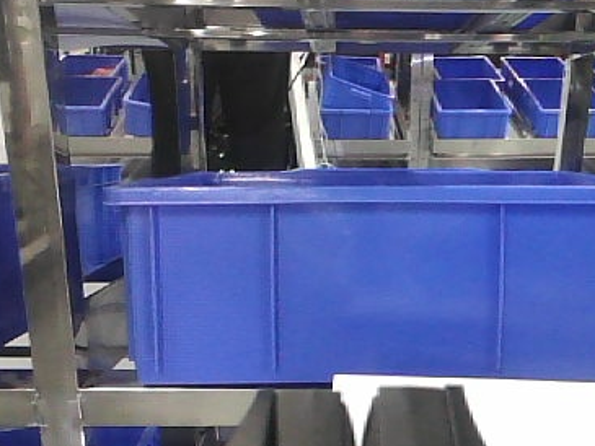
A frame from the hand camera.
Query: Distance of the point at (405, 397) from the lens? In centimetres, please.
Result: ~10.5 centimetres
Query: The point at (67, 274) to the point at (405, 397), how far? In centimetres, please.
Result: ~60.0 centimetres
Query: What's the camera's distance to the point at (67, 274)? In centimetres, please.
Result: ~67.1 centimetres
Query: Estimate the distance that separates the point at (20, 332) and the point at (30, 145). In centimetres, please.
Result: ~23.5 centimetres
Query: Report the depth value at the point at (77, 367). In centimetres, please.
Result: ~69.5 centimetres
